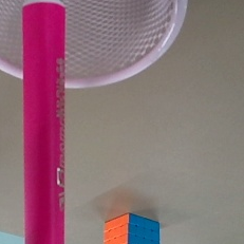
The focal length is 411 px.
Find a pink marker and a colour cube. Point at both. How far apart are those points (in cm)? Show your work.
Pink marker: pixel (43, 118), depth: about 13.6 cm
Colour cube: pixel (131, 238), depth: about 56.0 cm
Difference across the image: about 17.6 cm
Depth difference = 56.0 - 13.6 = 42.4 cm
Straight-line distance = sqrt(difference across the image^2 + depth difference^2) = sqrt(17.6^2 + 42.4^2) = 45.9 cm
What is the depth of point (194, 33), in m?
0.28
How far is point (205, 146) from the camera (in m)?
0.40
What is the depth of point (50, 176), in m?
0.14
